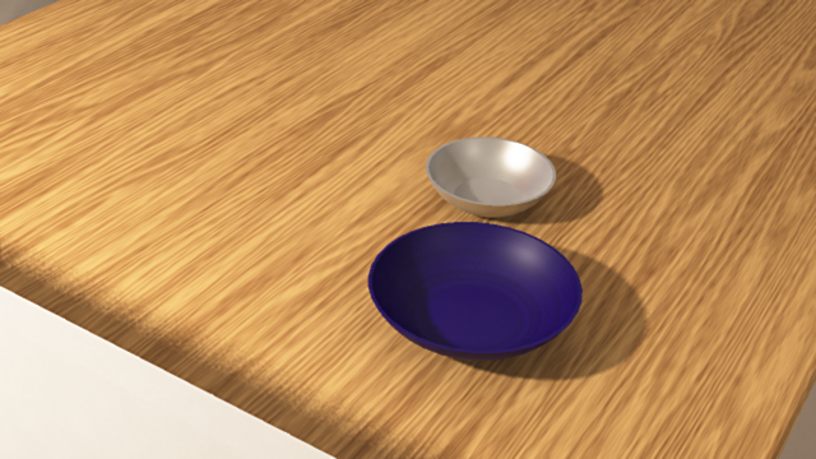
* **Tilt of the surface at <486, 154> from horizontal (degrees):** 53°
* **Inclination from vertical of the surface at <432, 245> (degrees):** 39°
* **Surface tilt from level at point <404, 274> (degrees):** 41°
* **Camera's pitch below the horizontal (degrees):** 35°
